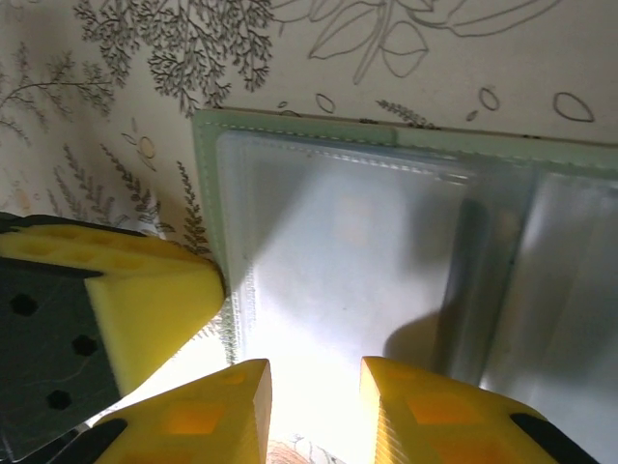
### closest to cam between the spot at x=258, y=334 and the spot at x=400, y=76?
Depth-wise, of the spot at x=258, y=334 and the spot at x=400, y=76, the nearer is the spot at x=400, y=76.

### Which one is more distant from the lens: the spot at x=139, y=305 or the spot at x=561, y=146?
Between the spot at x=139, y=305 and the spot at x=561, y=146, the object deeper in the scene is the spot at x=139, y=305.

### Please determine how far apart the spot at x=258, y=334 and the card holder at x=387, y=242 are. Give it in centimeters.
A string stretched from the spot at x=258, y=334 to the card holder at x=387, y=242 would measure 6.3 cm.

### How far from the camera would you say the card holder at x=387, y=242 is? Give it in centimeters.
The card holder at x=387, y=242 is at a depth of 8.4 cm.

